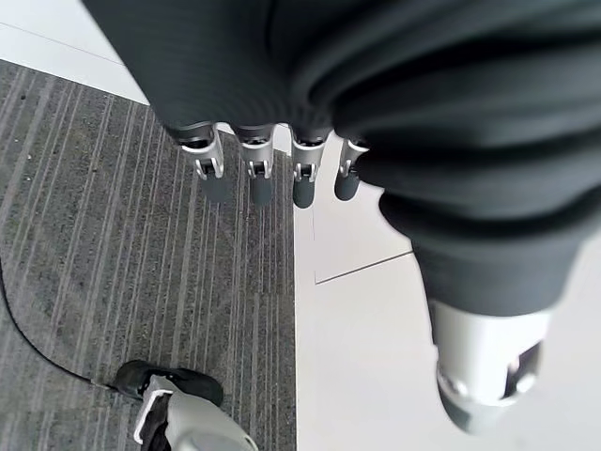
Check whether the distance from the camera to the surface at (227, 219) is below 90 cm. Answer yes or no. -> yes
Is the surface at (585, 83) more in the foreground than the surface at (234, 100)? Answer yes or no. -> yes
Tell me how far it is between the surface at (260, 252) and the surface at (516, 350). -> 62.4 cm
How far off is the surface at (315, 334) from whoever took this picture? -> 68.8 cm
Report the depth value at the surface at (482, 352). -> 8.4 cm
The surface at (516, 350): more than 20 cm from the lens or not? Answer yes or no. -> no
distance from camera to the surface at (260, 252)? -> 68.3 cm
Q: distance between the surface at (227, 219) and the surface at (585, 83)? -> 66.4 cm
